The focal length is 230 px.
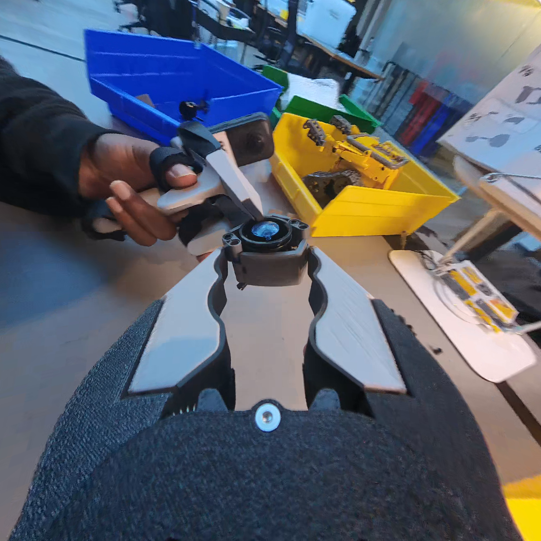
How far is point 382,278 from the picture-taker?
0.358 metres

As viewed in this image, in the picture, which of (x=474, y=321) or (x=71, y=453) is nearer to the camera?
(x=71, y=453)

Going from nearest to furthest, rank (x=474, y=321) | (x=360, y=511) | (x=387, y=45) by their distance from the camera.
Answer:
(x=360, y=511)
(x=474, y=321)
(x=387, y=45)

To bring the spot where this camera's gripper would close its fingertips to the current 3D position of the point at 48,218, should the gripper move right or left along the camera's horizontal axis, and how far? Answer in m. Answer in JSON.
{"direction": "left", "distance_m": 0.232}

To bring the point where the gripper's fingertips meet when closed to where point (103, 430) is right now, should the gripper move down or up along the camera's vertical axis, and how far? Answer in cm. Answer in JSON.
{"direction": "down", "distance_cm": 5.1}

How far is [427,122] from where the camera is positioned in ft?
13.016

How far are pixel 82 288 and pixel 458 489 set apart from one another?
0.263 m

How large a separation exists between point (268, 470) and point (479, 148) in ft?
1.419

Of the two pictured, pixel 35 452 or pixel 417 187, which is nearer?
pixel 35 452

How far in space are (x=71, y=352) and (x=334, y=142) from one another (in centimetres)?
41.8

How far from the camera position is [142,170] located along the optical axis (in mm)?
184

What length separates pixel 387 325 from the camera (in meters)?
0.080

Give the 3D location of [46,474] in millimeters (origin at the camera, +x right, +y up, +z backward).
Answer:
(-45, -41, -46)

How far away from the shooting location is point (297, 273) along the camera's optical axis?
13.3cm

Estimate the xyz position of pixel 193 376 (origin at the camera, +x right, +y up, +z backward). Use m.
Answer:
(-0.022, -0.030, -0.064)

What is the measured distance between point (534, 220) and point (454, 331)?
0.165 m

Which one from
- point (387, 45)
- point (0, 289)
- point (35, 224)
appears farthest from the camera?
point (387, 45)

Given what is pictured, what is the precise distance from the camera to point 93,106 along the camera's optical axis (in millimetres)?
397

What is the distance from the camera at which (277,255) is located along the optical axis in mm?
122

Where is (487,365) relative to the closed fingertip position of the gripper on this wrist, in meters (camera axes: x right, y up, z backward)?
(0.293, -0.143, -0.154)

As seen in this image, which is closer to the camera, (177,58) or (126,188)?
(126,188)

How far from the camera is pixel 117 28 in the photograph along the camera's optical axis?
273.6cm

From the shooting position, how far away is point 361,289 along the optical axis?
9.7 cm

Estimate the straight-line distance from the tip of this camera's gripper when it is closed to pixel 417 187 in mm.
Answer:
461

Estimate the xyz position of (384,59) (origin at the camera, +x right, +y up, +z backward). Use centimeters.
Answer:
(221.0, 409.0, -440.2)

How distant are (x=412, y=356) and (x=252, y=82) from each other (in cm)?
63.6

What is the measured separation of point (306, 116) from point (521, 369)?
0.619 metres
